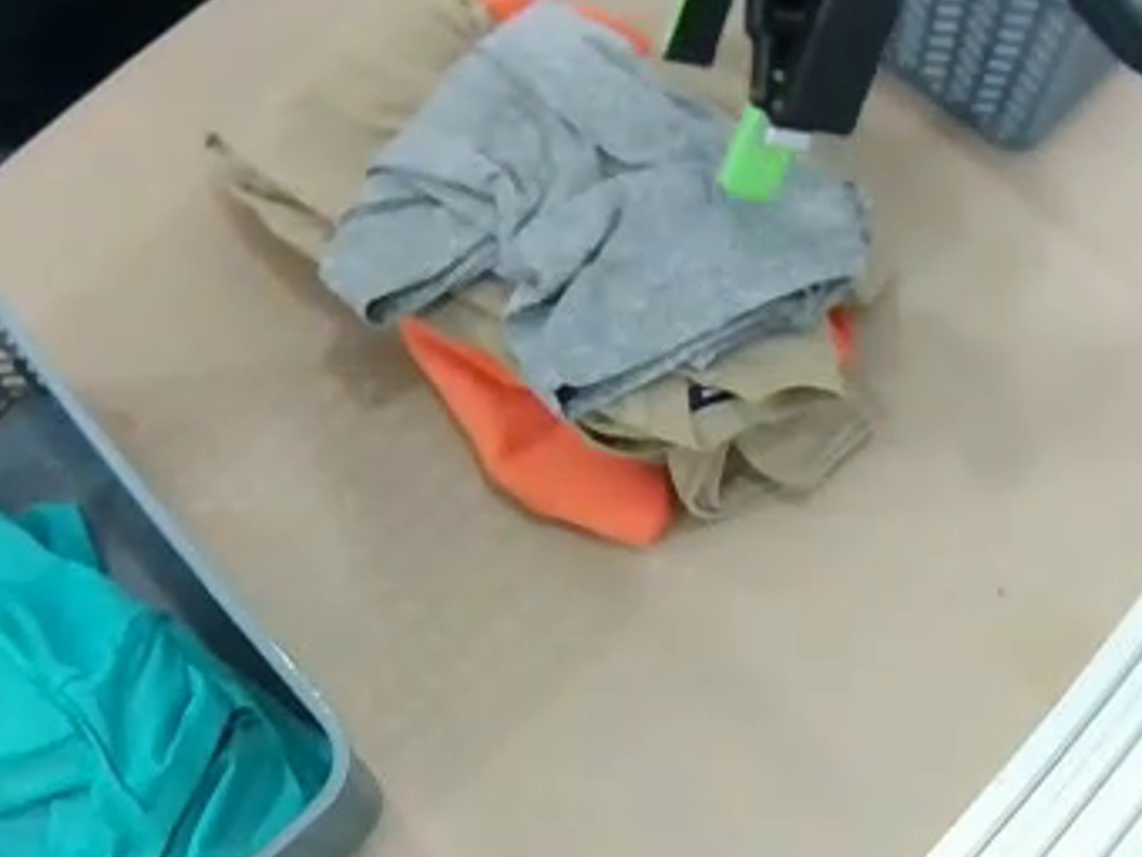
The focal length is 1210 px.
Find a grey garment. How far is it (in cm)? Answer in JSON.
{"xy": [559, 176], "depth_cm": 50.1}
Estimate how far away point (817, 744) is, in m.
0.50
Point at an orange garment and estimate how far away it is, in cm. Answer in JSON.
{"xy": [529, 452], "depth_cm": 52.3}
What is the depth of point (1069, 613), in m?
0.51
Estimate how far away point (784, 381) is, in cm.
45.9
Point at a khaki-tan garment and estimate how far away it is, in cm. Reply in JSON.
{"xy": [297, 166], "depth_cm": 53.0}
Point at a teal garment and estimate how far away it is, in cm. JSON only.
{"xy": [65, 774], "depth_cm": 47.5}
